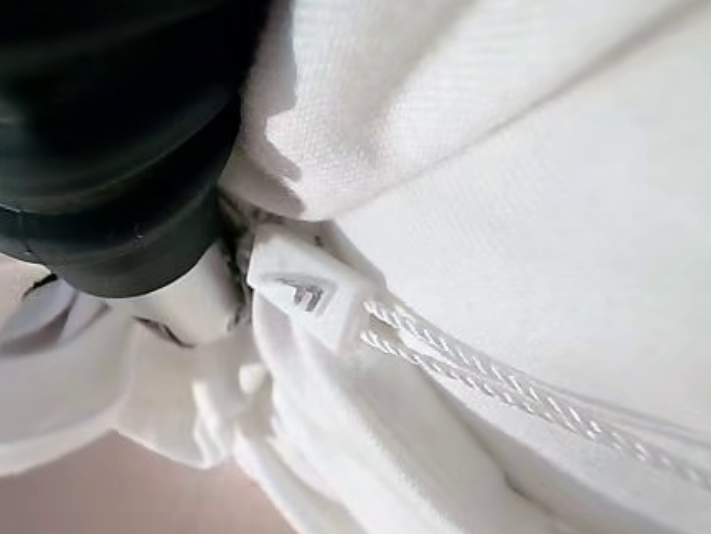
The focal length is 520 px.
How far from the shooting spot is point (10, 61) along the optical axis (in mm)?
59

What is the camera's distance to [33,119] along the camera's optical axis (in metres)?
0.035

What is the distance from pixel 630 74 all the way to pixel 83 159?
65 mm

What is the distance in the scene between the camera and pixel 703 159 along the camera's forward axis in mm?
73

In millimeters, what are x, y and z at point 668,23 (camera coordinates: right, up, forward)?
(36, 28, 65)

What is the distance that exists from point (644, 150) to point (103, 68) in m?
0.072

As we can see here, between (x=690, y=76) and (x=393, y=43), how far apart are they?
0.118 feet

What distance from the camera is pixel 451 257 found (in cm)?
7.4

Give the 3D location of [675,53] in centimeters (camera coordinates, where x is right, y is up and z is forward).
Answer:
(3.8, 2.5, 6.7)

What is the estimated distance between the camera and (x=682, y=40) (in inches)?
2.60

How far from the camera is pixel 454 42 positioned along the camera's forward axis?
70 mm

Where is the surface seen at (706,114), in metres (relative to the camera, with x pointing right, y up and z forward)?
(0.043, 0.019, 0.070)

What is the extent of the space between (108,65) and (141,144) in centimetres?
1.1

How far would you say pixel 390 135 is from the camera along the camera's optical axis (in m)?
0.068

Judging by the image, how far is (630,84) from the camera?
71 millimetres

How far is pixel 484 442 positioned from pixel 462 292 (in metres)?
0.037

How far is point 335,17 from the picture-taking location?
70mm

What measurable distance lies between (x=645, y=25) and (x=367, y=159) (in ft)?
0.114
